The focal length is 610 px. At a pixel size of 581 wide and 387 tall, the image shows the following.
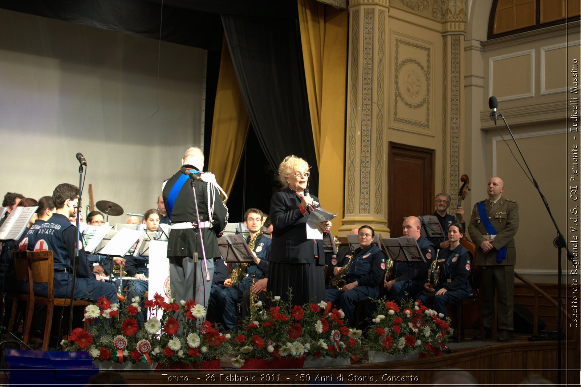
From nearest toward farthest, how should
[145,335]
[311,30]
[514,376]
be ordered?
1. [145,335]
2. [514,376]
3. [311,30]

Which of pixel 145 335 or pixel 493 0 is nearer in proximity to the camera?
pixel 145 335

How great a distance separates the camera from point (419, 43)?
9125 mm

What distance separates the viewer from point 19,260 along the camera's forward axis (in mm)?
5188

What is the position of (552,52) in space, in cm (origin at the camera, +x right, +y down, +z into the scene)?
(371, -200, 870)

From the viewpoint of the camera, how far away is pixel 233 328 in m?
6.12

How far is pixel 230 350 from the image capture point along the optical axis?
4324mm

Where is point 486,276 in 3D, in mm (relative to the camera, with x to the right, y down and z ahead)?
(2188, 925, 6852)

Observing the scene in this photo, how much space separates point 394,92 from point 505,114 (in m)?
1.74

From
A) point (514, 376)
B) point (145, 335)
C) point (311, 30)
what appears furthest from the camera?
point (311, 30)

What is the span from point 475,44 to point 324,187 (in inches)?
131

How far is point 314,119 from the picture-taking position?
8.71 m

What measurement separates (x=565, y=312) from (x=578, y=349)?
844mm

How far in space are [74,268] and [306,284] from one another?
1758 millimetres

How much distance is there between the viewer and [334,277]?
6.85 meters

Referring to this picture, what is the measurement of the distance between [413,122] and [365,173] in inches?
51.0

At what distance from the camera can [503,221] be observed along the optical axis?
6.91 metres

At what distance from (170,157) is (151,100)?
3.07 feet

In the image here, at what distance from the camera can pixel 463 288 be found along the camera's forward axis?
6.43 m

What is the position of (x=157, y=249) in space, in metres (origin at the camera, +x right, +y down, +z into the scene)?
(-1.12, 0.47, 5.17)

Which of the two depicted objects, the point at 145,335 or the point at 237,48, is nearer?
the point at 145,335

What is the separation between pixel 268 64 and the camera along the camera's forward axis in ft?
29.5
